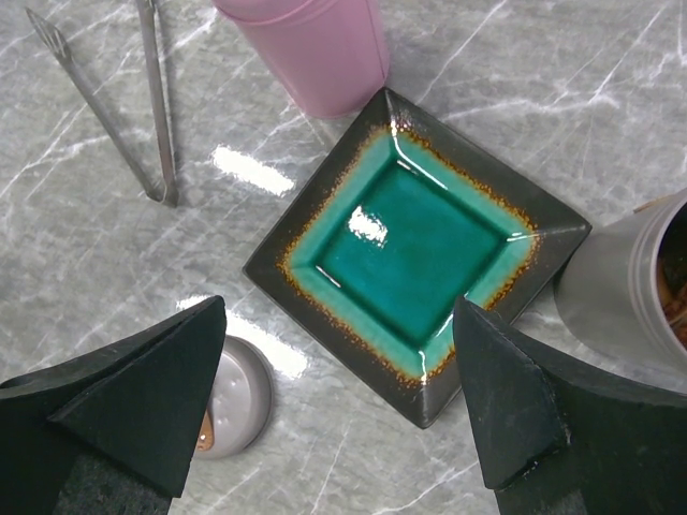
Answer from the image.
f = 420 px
The distance from the camera to point column 418, row 415 is 0.33 metres.
Between point column 29, row 296 and point column 209, row 408, the distance is 0.25 metres.
The depth at point column 137, row 171 is 0.43 metres.
Point column 29, row 296 lies at roughly 0.45 metres from the camera.
The distance separating point column 578, row 225 and point column 418, row 415 is roughly 0.19 metres.
Relative to the camera, point column 279, row 239 sits at a depth of 0.37 metres.
Point column 578, row 225 appears at a camera distance of 0.32 metres.
The distance between the lens and point column 209, row 408 is 0.37 metres.
